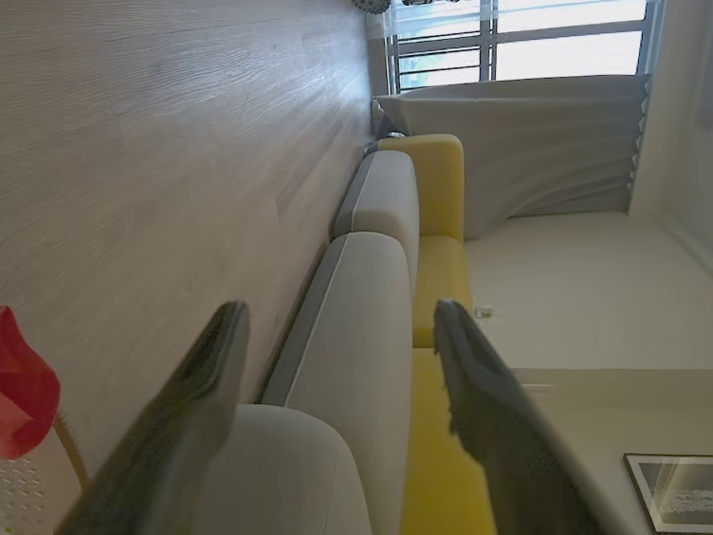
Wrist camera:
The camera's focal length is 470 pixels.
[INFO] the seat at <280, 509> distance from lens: 0.591 m
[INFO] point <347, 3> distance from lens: 2.570 m
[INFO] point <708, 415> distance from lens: 2.332 m
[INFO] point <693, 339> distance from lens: 2.406 m
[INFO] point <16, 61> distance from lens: 0.516 m
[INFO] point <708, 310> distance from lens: 2.590 m
